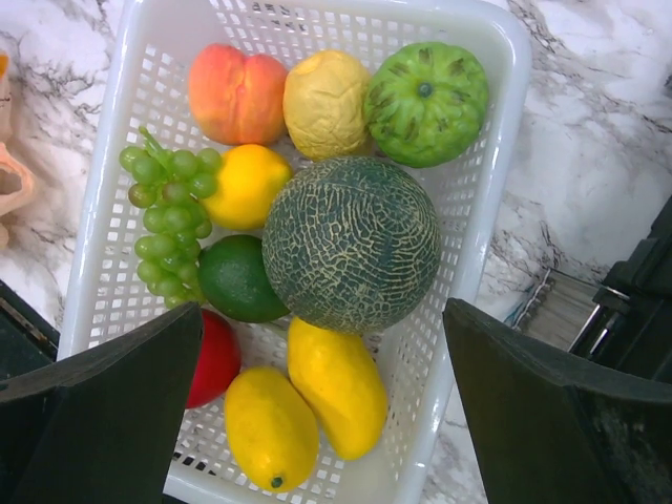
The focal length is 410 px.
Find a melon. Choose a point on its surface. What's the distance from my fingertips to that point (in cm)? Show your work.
Where the fingertips would meet: pixel (321, 308), depth ≈ 14.9 cm
Melon: pixel (353, 236), depth ≈ 22.8 cm
Ahead = object depth - fingertip depth = 22.8 - 14.9 = 7.9 cm
Right of the fingertips ≈ 1.4 cm
Down from the fingertips ≈ -2.9 cm
Total distance = √(ahead² + right² + down²) = √(7.9² + 1.4² + (-2.9)²) = 8.5 cm
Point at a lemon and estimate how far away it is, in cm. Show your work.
Pixel: (253, 173)
Edges: (229, 228), (264, 147)
Size in pixels = √((264 - 229)² + (228 - 147)²) = 88 px
Real size ≈ 6.6 cm
Distance from the camera = focal length × real size / size in pixels = 410 × 6.6 / 88 = 30.8 cm
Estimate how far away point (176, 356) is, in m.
0.124
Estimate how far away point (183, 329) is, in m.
0.129
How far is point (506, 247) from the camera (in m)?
0.332
